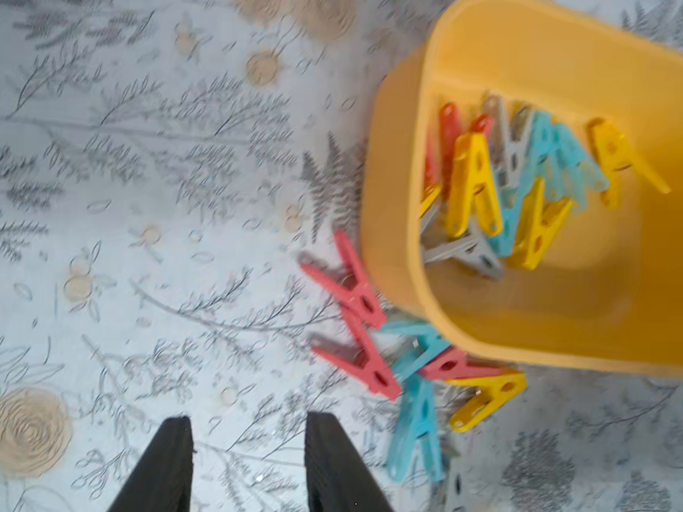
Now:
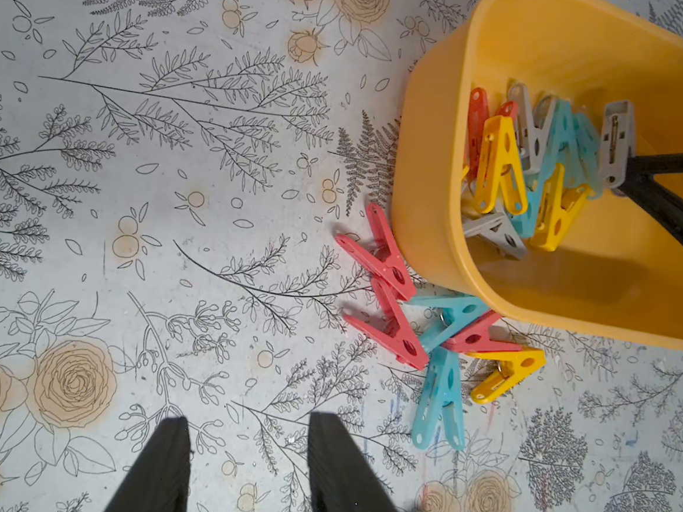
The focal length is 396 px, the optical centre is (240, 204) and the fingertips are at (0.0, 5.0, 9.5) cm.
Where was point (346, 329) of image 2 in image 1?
[315, 360]
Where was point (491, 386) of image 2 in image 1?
[471, 412]
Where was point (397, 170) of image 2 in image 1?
[364, 192]
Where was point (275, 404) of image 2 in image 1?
[241, 442]
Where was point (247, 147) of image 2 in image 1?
[205, 178]
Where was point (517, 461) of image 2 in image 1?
[500, 487]
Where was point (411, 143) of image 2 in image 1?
[376, 167]
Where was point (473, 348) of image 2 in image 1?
[449, 375]
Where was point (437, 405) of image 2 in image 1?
[412, 434]
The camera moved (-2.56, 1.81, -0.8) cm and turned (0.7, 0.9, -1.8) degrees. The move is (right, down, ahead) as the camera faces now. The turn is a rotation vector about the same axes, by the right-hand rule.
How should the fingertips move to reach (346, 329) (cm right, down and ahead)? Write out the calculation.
In image 1: (315, 360)
Lens distortion: small
Without the rotation = (315, 360) rotated by (-0.7, -0.9, 1.8) degrees = (304, 367)
Parallax in x = 304 - 346 = -42 px
Pixels from centre = 304 - 240 = 64 px
Depth = (focal length * move right - pixels from centre * move ahead) / parallax = (396 * (-2.56) - 64 * (-0.8)) / (-42) = (-1013.76 - (-51.2)) / (-42) = -962.56 / (-42) = 22.9 cm
Right of the camera ≈ 6.1 cm
Down from the camera ≈ 6.7 cm
Offset = (right, down, depth) - fingertips = (6.1, 6.7, 22.9) - (0.0, 5.0, 9.5) = (6.1, 1.7, 13.4) cm
Between the fingers? no
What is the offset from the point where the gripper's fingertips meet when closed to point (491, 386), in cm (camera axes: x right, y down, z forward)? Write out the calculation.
In image 1: (471, 412)
Lens distortion: small
Without the rotation = (471, 412) rotated by (-0.7, -0.9, 1.8) degrees = (458, 423)
Parallax in y = 423 - 386 = 37 px
Pixels from centre = 423 - 204 = 219 px
Depth = (focal length * move down - pixels from centre * move ahead) / parallax = (396 * 1.81 - 219 * (-0.8)) / 37 = (716.76 - (-175.2)) / 37 = 891.96 / 37 = 24.1 cm
Right of the camera ≈ 15.3 cm
Down from the camera ≈ 10.4 cm
Offset = (right, down, depth) - fingertips = (15.3, 10.4, 24.1) - (0.0, 5.0, 9.5) = (15.3, 5.4, 14.6) cm
Between the fingers? no
